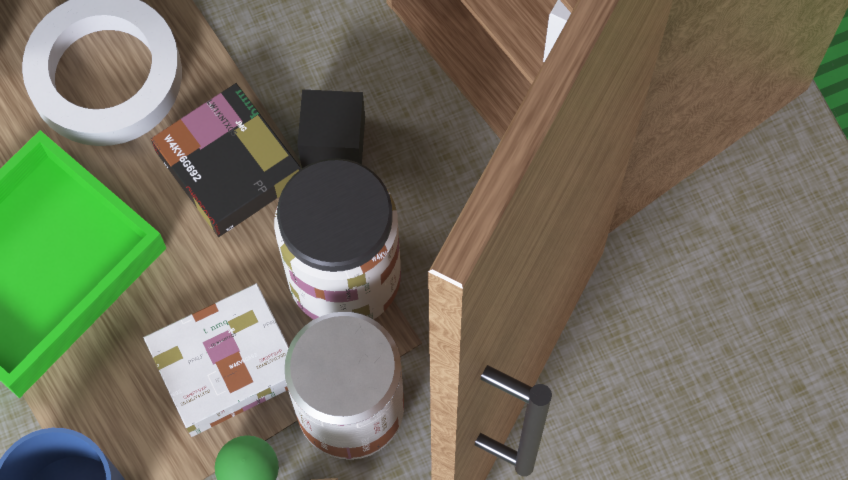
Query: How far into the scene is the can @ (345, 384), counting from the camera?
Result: 1074 millimeters
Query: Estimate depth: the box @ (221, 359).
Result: 1165 millimeters
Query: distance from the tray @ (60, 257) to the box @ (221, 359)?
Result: 149 millimeters
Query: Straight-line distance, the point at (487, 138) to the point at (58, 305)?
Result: 331 millimeters
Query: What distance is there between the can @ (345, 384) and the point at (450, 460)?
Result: 186 millimeters
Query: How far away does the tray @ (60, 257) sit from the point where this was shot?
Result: 1218 millimeters
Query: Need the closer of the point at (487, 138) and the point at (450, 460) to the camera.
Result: the point at (450, 460)
